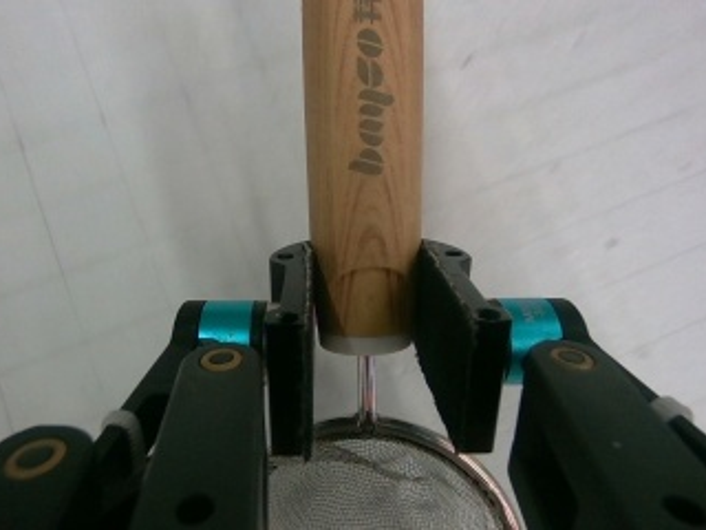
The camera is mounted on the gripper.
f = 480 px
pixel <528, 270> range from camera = 14.1 centimetres
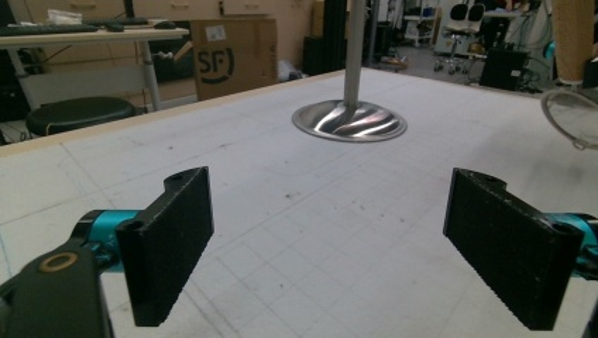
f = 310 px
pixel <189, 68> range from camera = 256.3 centimetres
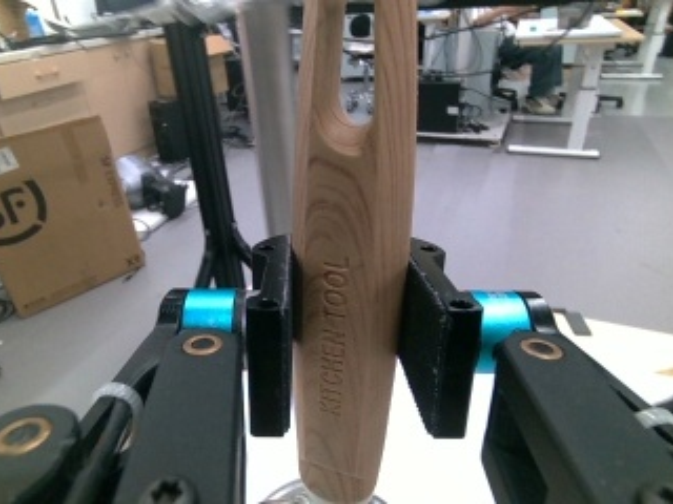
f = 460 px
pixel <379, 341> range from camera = 9.6 centimetres
